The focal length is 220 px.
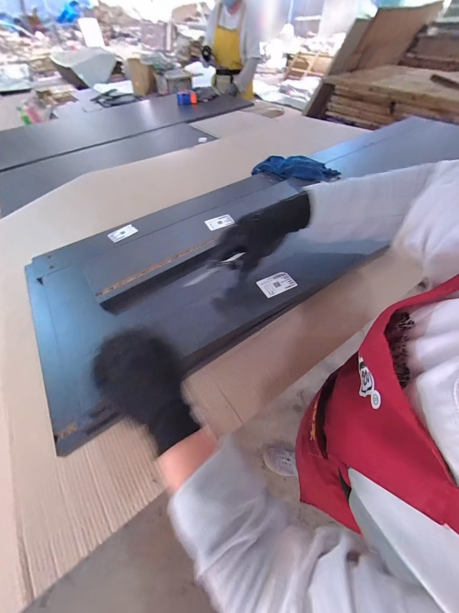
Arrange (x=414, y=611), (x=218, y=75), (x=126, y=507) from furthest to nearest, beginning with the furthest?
(x=218, y=75) > (x=126, y=507) > (x=414, y=611)

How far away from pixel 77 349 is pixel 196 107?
6.473 feet

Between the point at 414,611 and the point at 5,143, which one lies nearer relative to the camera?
the point at 414,611

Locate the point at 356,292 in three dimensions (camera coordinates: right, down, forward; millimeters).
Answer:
(251, -28, 440)

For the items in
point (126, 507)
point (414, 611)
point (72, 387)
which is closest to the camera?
point (414, 611)

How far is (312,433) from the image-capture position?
1.753 ft

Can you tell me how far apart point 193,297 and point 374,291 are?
0.355 m

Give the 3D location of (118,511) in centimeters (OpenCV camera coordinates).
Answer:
(-14.4, 26.5, 28.9)

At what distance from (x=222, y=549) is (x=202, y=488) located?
46mm

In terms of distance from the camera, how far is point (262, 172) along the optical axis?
2.238ft

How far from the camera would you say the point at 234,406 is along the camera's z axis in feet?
1.079

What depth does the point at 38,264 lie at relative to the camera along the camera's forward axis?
461mm

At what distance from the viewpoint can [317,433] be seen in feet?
1.664

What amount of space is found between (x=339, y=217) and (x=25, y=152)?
256.1 centimetres

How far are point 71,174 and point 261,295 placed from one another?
1.499 m

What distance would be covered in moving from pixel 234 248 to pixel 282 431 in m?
1.174

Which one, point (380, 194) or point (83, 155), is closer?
point (380, 194)

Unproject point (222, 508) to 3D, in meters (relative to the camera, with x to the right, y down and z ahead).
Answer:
(-0.006, 0.181, 0.199)

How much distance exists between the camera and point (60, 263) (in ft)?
1.491

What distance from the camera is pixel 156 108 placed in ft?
5.756

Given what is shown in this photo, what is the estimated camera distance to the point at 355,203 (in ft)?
1.008

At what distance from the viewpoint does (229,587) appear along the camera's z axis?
0.181 metres

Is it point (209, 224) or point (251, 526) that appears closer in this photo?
point (251, 526)
